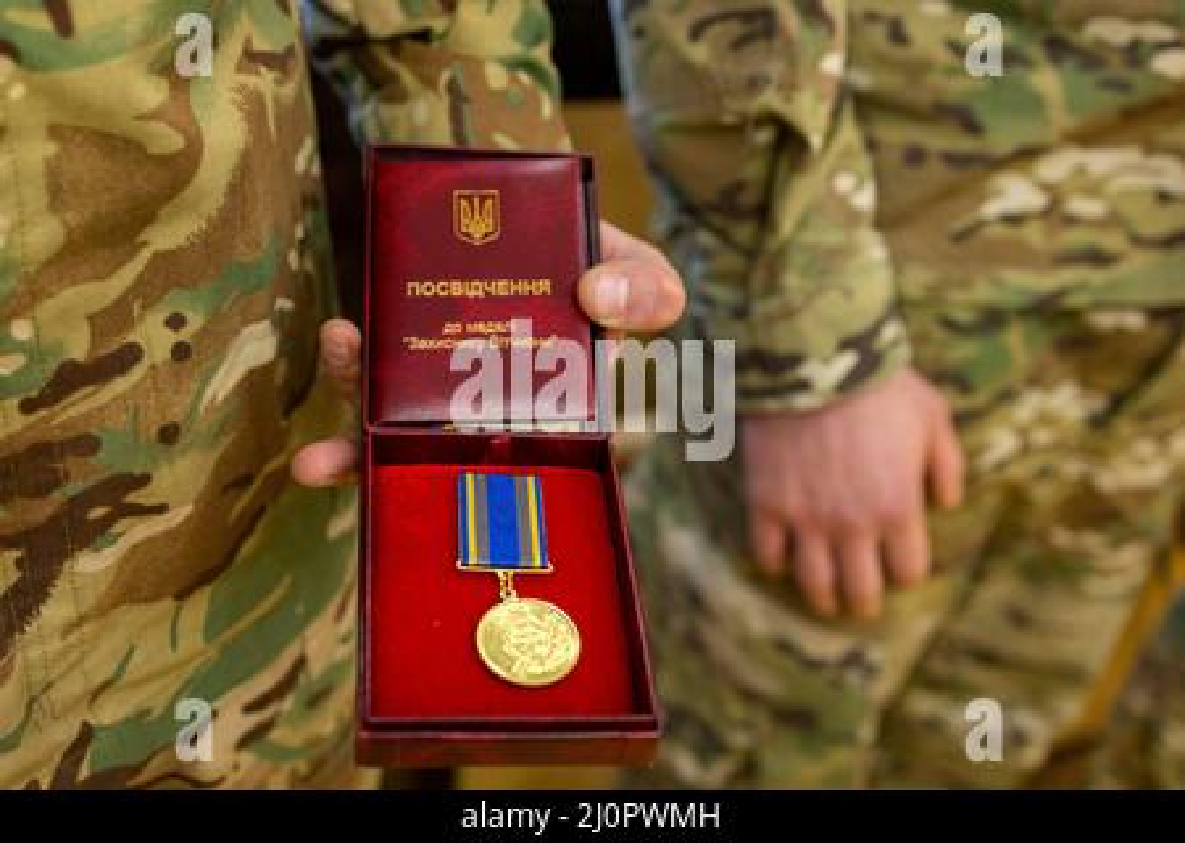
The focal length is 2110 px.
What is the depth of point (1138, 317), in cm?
92.3
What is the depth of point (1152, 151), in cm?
89.4
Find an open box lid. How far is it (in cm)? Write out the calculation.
Pixel: (477, 288)
Opposite edges: (475, 151), (480, 422)
Size in the image = √((480 - 475)² + (422 - 151)²) = 271 px
Real size ≈ 9.2 cm
Distance from the camera = focal length · real size / size in the image = 2110 · 9.2 / 271 = 71.6 cm
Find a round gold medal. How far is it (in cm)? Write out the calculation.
Pixel: (527, 641)
Opposite edges: (477, 628), (578, 654)
Size in the image = √((578 - 477)² + (654 - 628)²) = 104 px
Real size ≈ 3.1 cm
Distance from the camera = focal length · real size / size in the image = 2110 · 3.1 / 104 = 62.9 cm
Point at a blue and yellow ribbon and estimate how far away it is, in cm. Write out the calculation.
Pixel: (501, 522)
Opposite edges: (483, 475), (520, 572)
Size in the image = √((520 - 483)² + (572 - 475)²) = 104 px
Real size ≈ 3.3 cm
Distance from the camera = focal length · real size / size in the image = 2110 · 3.3 / 104 = 67.0 cm
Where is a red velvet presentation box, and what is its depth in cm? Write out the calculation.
Pixel: (414, 464)
Opposite edges: (462, 154), (504, 760)
Size in the image = √((504 - 462)² + (760 - 154)²) = 607 px
Real size ≈ 20.1 cm
Distance from the camera = focal length · real size / size in the image = 2110 · 20.1 / 607 = 69.9 cm
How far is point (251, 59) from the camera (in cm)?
68.6
